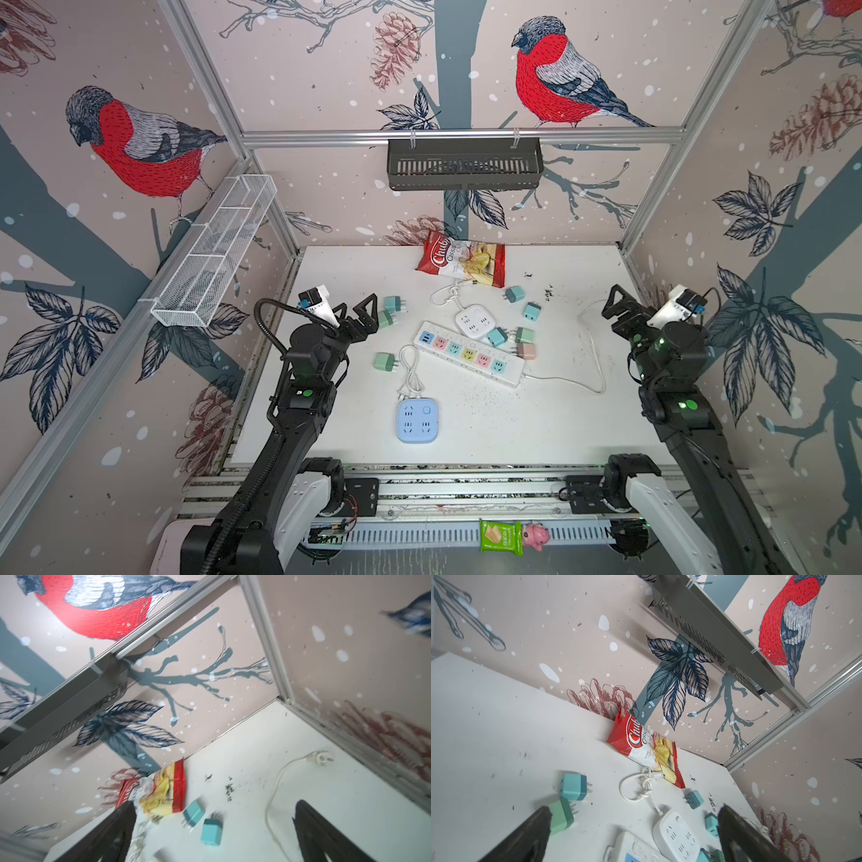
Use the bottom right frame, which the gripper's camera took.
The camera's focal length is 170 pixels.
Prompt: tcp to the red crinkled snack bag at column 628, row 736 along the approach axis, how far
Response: Approx. 34.2 centimetres

